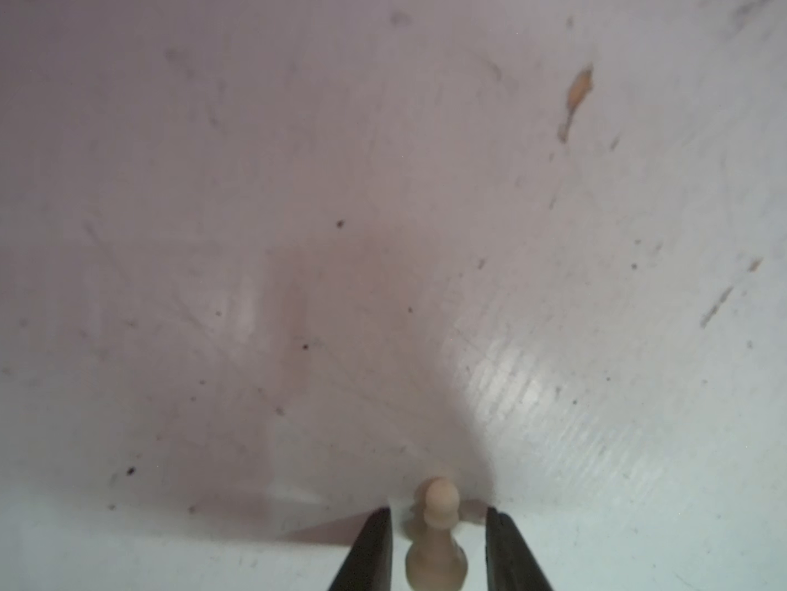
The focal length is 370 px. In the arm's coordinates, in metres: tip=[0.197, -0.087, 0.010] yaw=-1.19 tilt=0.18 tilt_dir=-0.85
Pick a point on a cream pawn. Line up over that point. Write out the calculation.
Cream pawn: pixel (435, 553)
Where the gripper would land: (436, 533)
Gap right in the picture ~ -0.001 m
Gap up in the picture ~ -0.005 m
Picture right, in the arm's axes = (cos(yaw), sin(yaw)) = (cos(-1.19), sin(-1.19)) = (0.372, -0.928)
Picture up, in the arm's axes = (-sin(yaw), cos(yaw)) = (0.928, 0.372)
Move = gap right * picture right + gap up * picture up = -0.001 * (0.372, -0.928) + (-0.005) * (0.928, 0.372) = (-0.005, -0.001) m
Target = tip + move = (0.197, -0.087) + (-0.005, -0.001) = (0.192, -0.088) m
Length of the move = sqrt((-0.005)**2 + (-0.001)**2) = 0.005 m
Lined up before the move (within 0.02 m)? 0.005 < 0.02, so yes
